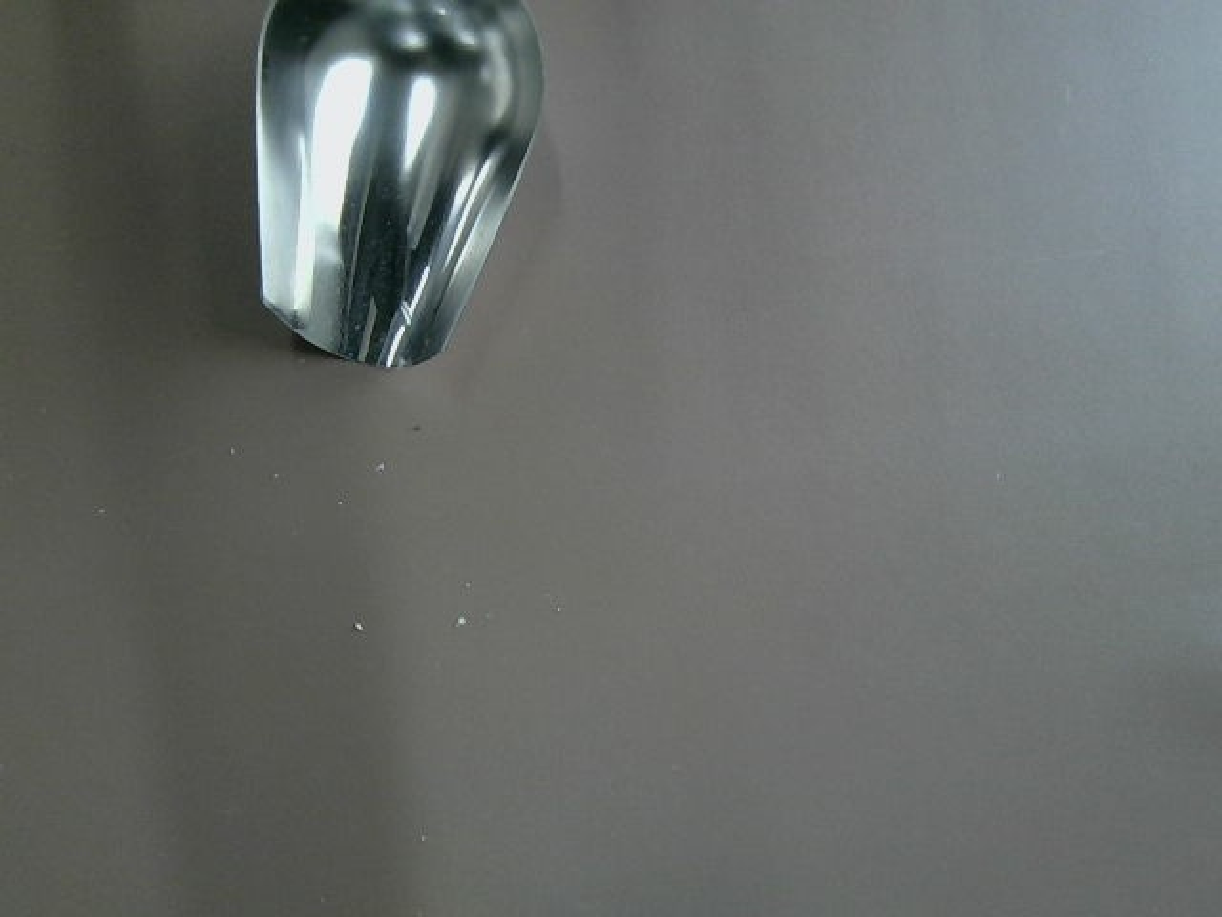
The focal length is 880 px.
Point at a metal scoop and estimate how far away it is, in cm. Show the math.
Position in the image: (396, 104)
Opposite edges: (258, 183), (514, 183)
Apparent span = 514 - 258 = 256 px
Real span ≈ 8.8 cm
Distance from the camera = focal length * real span / apparent span = 880 * 8.8 / 256 = 30.3 cm
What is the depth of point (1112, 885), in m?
0.36
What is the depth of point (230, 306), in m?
0.34
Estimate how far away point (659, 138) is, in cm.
34.1
